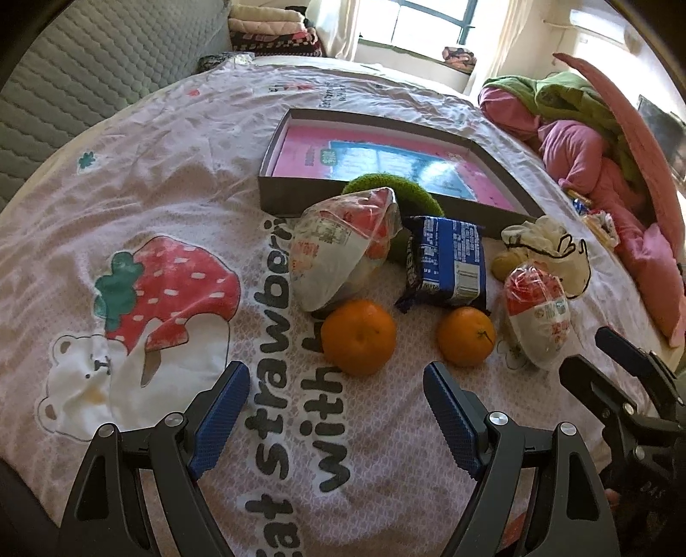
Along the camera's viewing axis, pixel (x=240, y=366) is 10.8 cm out.
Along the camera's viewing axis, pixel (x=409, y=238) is 17.4 cm out.
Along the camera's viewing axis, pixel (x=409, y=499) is 9.7 cm out.
